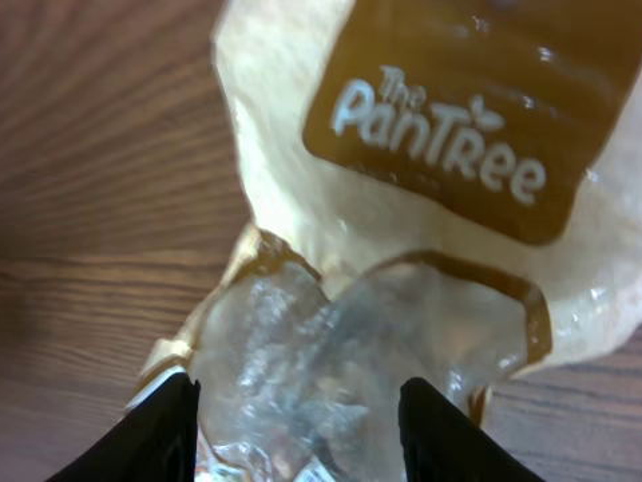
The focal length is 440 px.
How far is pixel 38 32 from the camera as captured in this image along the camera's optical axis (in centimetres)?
20.0

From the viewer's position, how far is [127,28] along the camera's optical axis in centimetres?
18.1

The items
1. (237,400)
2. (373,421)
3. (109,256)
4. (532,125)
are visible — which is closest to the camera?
(532,125)

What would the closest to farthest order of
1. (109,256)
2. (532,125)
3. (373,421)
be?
1. (532,125)
2. (373,421)
3. (109,256)

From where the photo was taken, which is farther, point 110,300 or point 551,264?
point 110,300

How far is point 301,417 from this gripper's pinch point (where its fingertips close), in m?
0.060

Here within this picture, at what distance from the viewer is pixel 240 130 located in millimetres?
143

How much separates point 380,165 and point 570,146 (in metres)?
0.042

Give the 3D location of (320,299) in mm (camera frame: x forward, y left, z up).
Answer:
(145, 0, -19)

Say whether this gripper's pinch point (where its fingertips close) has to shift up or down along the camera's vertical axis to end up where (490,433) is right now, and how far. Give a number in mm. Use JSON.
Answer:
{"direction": "down", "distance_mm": 35}

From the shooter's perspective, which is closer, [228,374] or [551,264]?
[551,264]

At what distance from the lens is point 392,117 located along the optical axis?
106mm

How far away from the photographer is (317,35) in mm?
117

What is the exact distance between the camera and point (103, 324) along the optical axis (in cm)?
22.3

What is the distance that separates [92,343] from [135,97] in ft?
0.434

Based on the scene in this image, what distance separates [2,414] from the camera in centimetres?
27.8

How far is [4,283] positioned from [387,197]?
247 mm

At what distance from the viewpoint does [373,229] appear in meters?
0.120

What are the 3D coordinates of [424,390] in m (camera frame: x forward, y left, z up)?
(0.085, -0.020, -0.029)

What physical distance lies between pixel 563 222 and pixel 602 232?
0.034 feet

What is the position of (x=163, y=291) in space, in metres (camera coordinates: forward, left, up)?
(0.203, 0.074, -0.024)

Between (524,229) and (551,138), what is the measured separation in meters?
0.021

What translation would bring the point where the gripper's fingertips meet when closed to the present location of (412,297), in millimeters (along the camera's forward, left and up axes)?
(23, -27, 19)

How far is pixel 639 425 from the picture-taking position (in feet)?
0.460

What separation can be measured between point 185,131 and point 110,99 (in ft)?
0.142

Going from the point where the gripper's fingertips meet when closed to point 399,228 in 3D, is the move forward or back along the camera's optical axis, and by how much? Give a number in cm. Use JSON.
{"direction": "forward", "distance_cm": 1.8}

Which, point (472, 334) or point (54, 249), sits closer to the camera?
point (472, 334)
